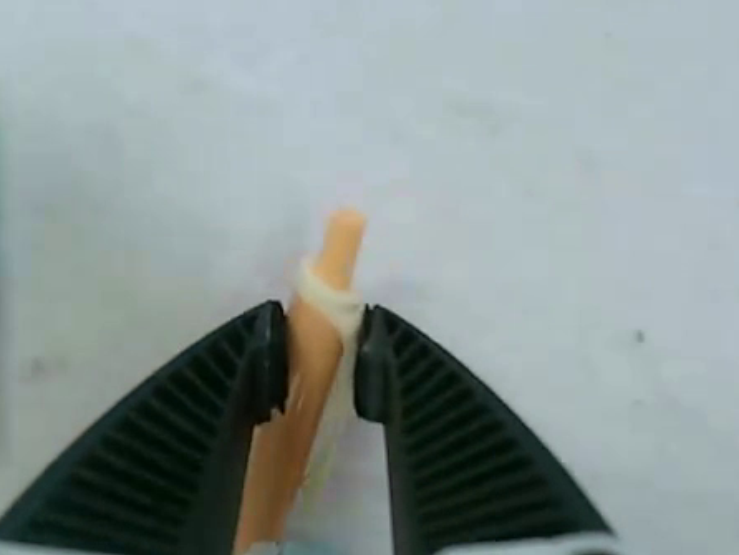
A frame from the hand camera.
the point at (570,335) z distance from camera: 16 centimeters
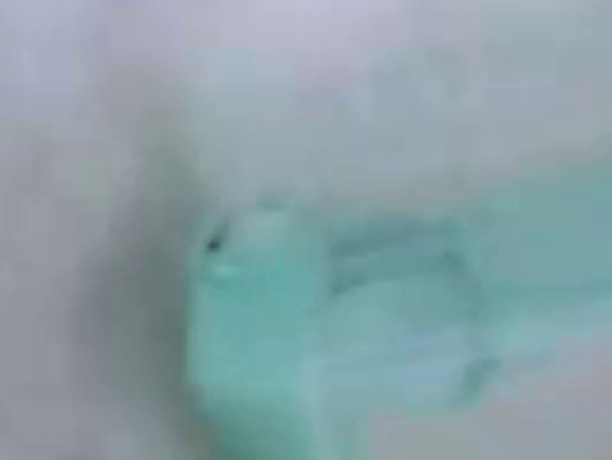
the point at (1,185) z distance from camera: 13 centimeters
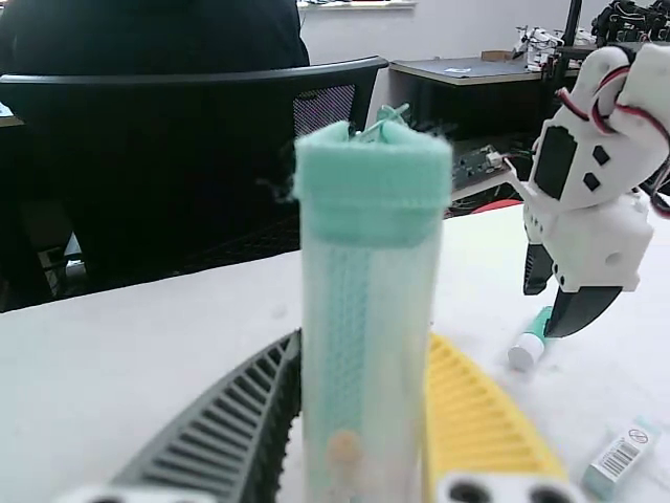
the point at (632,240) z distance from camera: 26 centimeters
